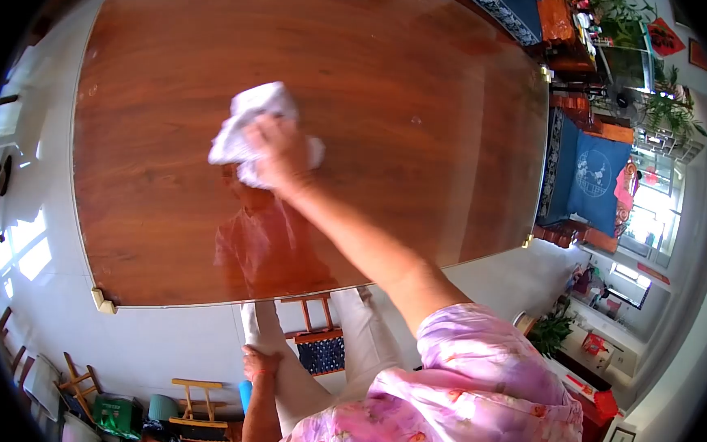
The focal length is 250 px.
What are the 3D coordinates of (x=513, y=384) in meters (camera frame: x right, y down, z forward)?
(0.121, 0.126, 0.130)

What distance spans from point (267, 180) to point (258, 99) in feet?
0.436

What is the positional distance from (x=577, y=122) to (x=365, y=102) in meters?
1.865

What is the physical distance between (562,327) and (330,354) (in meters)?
2.955

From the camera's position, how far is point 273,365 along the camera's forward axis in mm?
494

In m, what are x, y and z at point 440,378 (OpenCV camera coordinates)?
(0.077, 0.143, 0.183)

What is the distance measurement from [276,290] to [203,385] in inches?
41.30

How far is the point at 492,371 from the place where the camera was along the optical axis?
14.9cm

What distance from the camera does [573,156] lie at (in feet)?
4.149

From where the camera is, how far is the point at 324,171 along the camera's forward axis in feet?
1.511

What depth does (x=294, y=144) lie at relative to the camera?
36.3 centimetres

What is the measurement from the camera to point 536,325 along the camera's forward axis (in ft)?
7.438

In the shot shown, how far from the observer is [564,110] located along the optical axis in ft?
3.404

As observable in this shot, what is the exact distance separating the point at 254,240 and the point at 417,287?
638 mm

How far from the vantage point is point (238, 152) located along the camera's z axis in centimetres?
34.6

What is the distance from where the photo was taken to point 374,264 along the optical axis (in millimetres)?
336

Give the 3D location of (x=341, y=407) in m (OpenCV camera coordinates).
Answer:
(-0.018, 0.238, 0.253)
